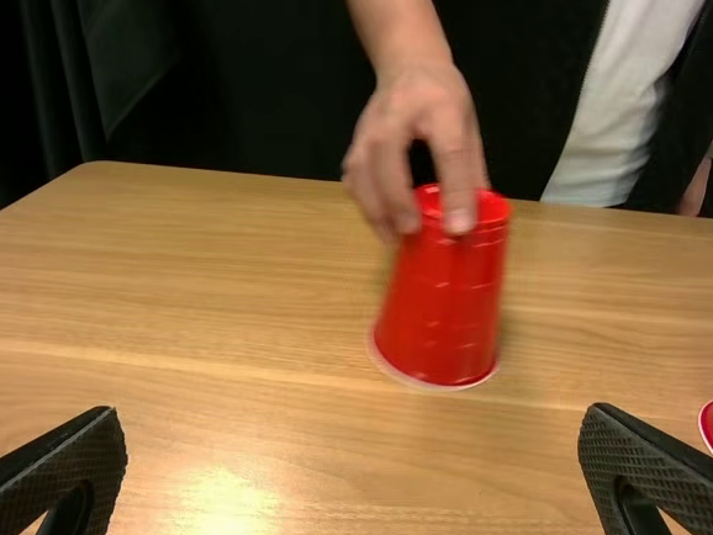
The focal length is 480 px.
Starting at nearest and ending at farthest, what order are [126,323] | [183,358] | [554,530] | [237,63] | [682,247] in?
[554,530], [183,358], [126,323], [682,247], [237,63]

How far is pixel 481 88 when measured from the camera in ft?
1.95

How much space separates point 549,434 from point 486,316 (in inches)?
3.13

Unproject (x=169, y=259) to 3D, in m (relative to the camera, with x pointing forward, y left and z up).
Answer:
(0.429, 0.168, 0.007)

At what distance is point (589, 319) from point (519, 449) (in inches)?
6.50

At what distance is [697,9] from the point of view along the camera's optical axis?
1.758 feet

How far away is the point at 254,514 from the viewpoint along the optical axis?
23.4cm

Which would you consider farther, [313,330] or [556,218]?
[556,218]

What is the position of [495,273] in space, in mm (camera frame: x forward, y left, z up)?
(292, -83, -3)

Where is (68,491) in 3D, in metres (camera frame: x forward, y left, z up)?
(0.065, 0.040, -0.031)

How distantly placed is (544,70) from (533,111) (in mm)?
48

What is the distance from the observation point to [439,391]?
0.32 meters

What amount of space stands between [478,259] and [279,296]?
0.580 ft

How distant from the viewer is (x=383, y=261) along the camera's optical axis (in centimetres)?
45.3

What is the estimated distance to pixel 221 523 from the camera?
0.23 metres

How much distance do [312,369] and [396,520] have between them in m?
0.12

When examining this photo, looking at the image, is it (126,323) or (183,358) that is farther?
(126,323)

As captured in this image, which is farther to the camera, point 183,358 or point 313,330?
point 313,330

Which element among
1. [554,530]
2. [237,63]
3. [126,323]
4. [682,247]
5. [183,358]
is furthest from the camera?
[237,63]

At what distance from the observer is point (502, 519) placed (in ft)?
0.79

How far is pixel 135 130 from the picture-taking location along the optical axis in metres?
0.64

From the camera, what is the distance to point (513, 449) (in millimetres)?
280

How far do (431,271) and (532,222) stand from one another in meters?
0.32
